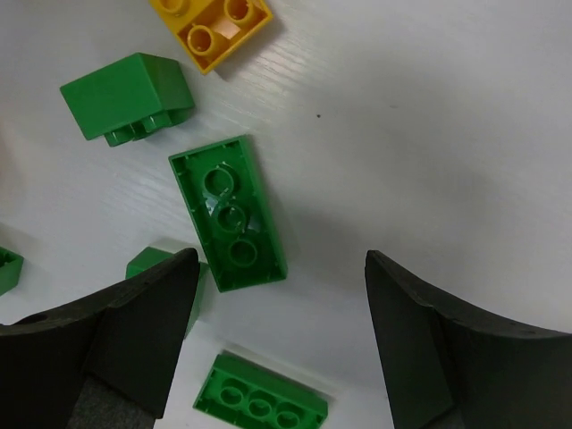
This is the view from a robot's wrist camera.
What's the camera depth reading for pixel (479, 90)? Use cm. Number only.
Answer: 13.2
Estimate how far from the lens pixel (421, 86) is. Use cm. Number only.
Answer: 13.4
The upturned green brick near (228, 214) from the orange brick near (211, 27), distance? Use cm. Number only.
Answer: 7.1
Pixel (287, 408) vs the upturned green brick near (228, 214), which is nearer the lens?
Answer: upturned green brick near (228, 214)
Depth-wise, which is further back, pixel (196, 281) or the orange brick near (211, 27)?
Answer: pixel (196, 281)
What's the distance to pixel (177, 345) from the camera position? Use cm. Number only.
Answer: 12.5
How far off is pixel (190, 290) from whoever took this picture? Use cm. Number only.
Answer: 14.0
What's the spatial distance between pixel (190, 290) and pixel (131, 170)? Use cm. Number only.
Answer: 6.1
